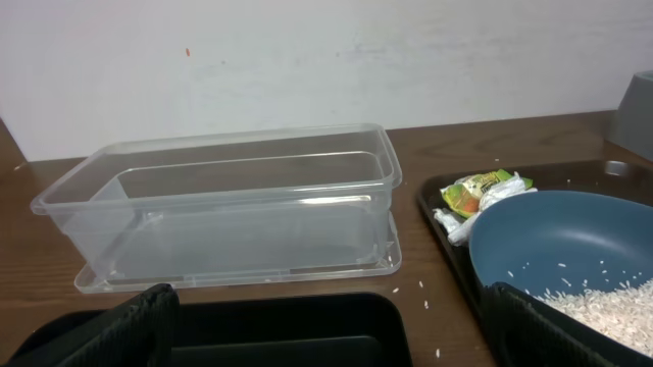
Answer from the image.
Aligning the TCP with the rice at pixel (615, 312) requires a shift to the right.
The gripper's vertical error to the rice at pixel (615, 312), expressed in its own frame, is 12.9 centimetres down.
